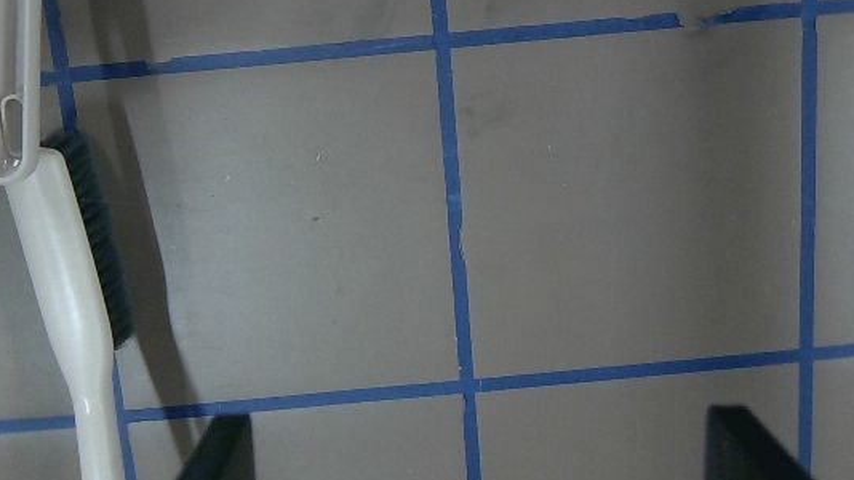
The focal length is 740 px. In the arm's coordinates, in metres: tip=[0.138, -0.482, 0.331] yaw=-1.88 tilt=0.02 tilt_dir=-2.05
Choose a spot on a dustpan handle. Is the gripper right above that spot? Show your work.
Dustpan handle: pixel (8, 34)
Going straight down, the gripper lands at: (433, 192)
Error right in the picture: about -0.235 m
Error up in the picture: about 0.105 m
Picture right, in the arm's axes = (cos(yaw), sin(yaw)) = (cos(-1.88), sin(-1.88)) = (-0.304, -0.953)
Picture up, in the arm's axes = (-sin(yaw), cos(yaw)) = (0.953, -0.304)
Move = error right * picture right + error up * picture up = -0.235 * (-0.304, -0.953) + 0.105 * (0.953, -0.304) = (0.172, 0.192) m
New position = tip + move = (0.138, -0.482) + (0.172, 0.192) = (0.310, -0.290) m
Length of the move = sqrt(0.172^2 + 0.192^2) = 0.258 m
Lined up (within 0.02 m)? 0.258 >= 0.02, so no
